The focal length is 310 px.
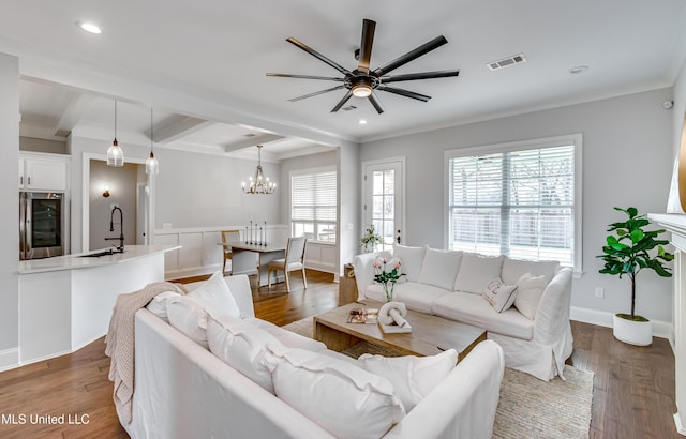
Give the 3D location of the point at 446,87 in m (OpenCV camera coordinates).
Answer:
(1.19, -1.52, 3.62)

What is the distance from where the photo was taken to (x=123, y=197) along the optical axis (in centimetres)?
695

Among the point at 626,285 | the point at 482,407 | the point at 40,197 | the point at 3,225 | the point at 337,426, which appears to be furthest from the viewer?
the point at 40,197

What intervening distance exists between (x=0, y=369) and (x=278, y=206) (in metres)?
5.90

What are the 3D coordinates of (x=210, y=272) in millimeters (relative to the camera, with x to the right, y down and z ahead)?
(-2798, 1122, 6656)

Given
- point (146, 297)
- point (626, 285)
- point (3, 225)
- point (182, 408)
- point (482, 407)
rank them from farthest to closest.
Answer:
point (626, 285)
point (3, 225)
point (146, 297)
point (182, 408)
point (482, 407)

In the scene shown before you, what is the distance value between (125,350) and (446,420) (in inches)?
72.2

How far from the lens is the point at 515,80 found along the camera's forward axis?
136 inches

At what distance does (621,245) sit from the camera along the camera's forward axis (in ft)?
10.5

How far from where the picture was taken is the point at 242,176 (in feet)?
24.1

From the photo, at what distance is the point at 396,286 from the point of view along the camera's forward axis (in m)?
3.80

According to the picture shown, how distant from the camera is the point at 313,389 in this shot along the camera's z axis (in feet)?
3.29

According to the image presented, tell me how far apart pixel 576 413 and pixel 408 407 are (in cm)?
186

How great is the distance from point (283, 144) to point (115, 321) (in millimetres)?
5307

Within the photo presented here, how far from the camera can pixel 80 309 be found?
10.2 ft

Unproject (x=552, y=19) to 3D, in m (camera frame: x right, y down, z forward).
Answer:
(1.56, -1.48, 2.34)

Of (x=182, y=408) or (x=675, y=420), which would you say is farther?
(x=675, y=420)

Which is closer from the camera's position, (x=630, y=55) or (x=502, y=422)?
(x=502, y=422)

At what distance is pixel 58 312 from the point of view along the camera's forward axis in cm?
291

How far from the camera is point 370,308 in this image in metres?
3.01

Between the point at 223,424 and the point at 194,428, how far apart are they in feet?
1.01

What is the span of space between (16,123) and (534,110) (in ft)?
18.4

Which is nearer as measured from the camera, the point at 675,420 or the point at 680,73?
the point at 675,420
